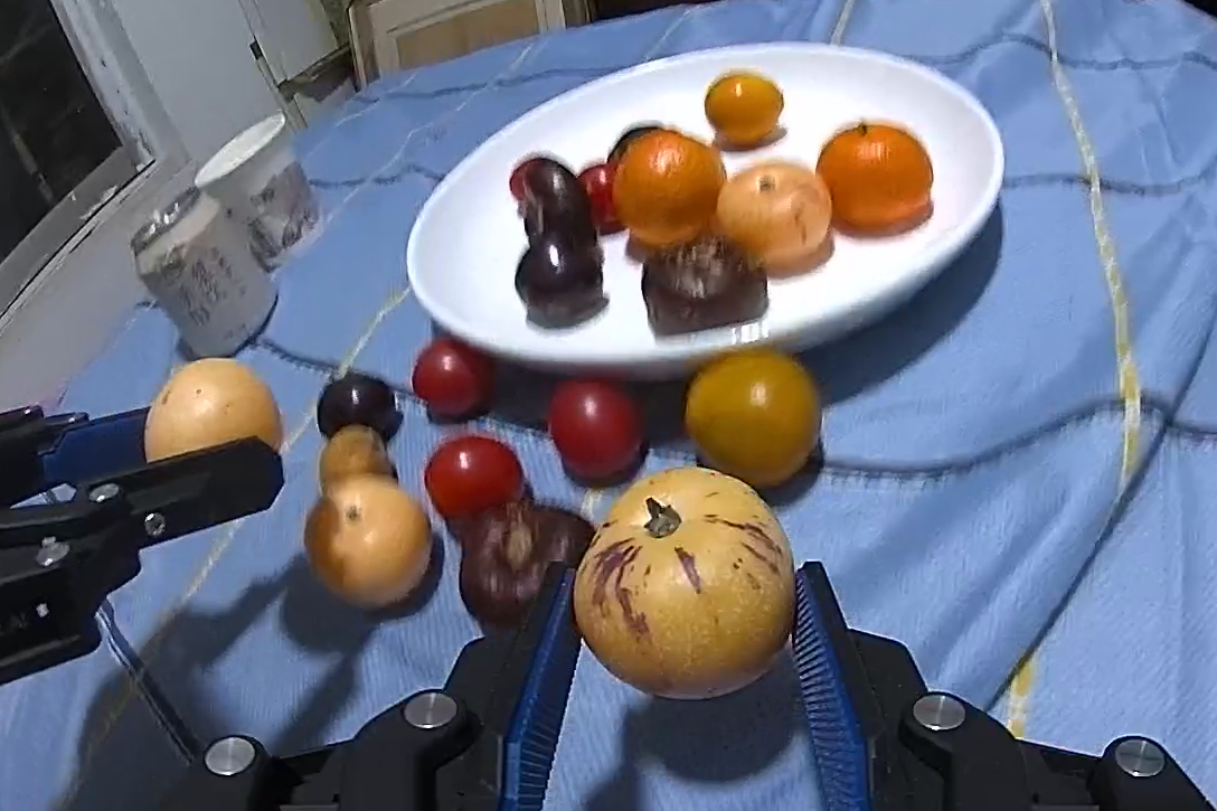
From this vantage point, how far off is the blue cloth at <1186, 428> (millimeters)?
~170 mm
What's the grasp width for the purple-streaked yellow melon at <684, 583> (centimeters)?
~3.6 cm
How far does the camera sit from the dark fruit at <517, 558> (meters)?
~0.176 m
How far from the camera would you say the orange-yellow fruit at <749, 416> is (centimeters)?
~17.9 cm
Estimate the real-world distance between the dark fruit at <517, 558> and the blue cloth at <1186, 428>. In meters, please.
~0.200 m
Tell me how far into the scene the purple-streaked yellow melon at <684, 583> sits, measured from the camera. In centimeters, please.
~10.3 cm
